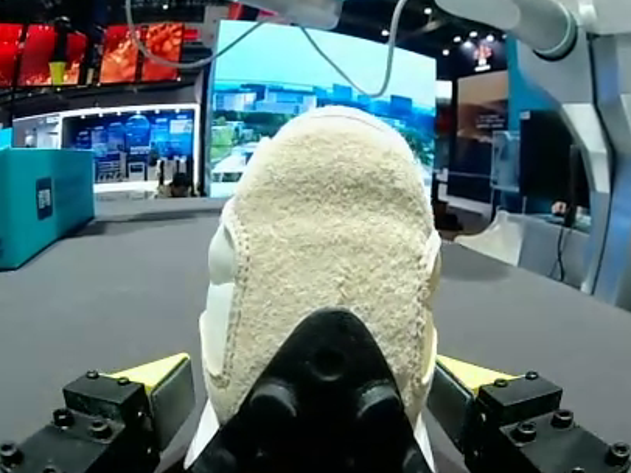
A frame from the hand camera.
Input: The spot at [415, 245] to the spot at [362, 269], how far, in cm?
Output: roughly 1.2 cm
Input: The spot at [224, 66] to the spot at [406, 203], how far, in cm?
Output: roughly 242.2 cm
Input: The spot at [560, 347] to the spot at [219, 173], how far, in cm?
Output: roughly 226.2 cm
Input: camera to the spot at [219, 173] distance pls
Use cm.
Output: roughly 221.0 cm
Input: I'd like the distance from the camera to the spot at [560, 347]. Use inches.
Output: roughly 7.0 in
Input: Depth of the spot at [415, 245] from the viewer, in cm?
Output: roughly 6.4 cm
